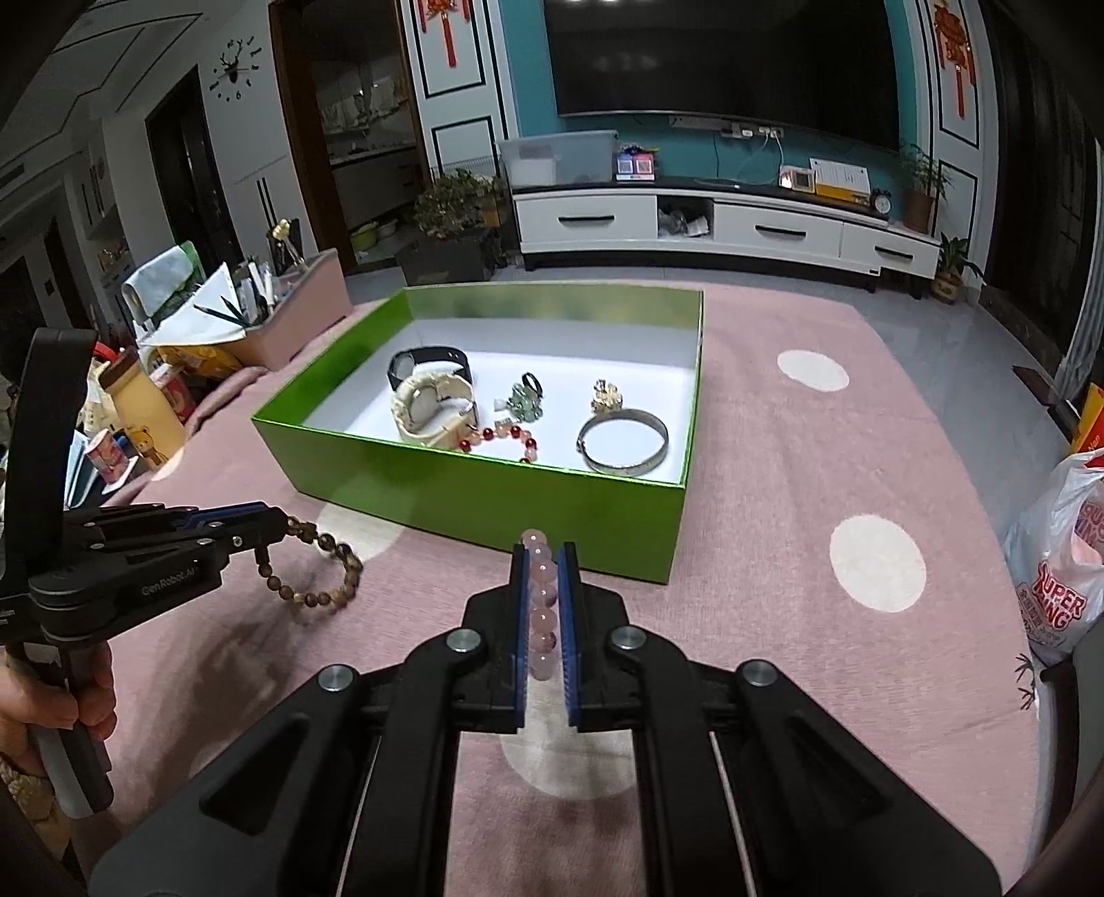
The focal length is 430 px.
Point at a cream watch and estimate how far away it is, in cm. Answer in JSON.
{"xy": [419, 394], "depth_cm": 30.6}
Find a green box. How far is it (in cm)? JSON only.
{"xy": [622, 524], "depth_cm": 17.9}
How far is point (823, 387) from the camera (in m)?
0.306
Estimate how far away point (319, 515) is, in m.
0.269
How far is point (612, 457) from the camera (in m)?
0.272
